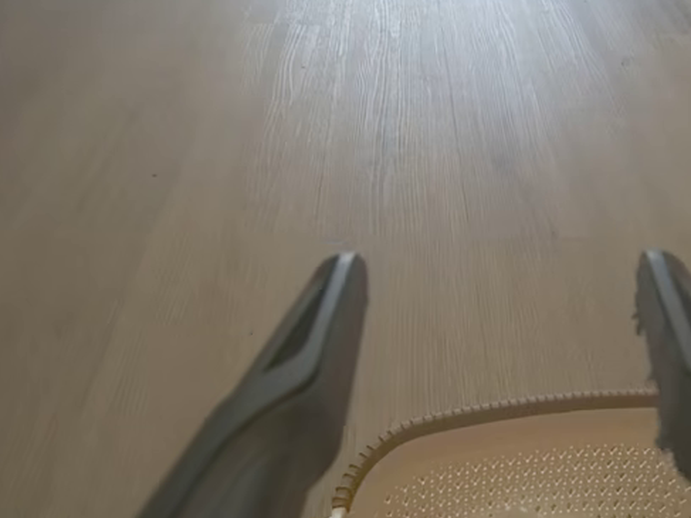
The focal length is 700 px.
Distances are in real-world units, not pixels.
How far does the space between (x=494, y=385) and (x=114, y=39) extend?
0.943m

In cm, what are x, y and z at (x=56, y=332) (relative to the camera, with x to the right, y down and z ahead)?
(-28.0, 7.0, 79.0)

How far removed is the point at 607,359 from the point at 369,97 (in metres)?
0.583

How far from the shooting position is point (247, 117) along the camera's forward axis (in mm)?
1066

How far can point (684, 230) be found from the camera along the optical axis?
31.93 inches

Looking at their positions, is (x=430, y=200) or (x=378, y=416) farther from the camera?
(x=430, y=200)

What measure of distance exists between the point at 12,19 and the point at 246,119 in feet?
1.860

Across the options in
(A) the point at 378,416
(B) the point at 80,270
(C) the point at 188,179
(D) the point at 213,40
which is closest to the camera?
(A) the point at 378,416

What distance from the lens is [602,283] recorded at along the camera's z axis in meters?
0.756

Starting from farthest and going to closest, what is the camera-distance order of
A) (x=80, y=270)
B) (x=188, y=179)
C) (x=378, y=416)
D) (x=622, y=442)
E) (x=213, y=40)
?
(x=213, y=40)
(x=188, y=179)
(x=80, y=270)
(x=378, y=416)
(x=622, y=442)

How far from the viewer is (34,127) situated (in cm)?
107.9

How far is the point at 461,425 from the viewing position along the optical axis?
18.31 inches

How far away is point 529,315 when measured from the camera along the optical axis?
2.399ft

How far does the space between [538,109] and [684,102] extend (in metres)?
0.250

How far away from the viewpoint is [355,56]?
1.188 meters

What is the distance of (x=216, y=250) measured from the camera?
2.813ft

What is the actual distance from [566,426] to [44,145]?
83.4cm

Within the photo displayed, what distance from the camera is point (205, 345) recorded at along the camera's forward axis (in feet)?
2.476

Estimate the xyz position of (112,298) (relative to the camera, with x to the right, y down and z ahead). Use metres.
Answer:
(-0.237, 0.039, 0.818)

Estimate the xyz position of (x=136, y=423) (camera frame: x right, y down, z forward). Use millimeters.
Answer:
(-178, 143, 696)

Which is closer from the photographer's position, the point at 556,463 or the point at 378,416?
the point at 556,463

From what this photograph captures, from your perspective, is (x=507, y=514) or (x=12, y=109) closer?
(x=507, y=514)

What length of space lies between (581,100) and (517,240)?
0.369 meters
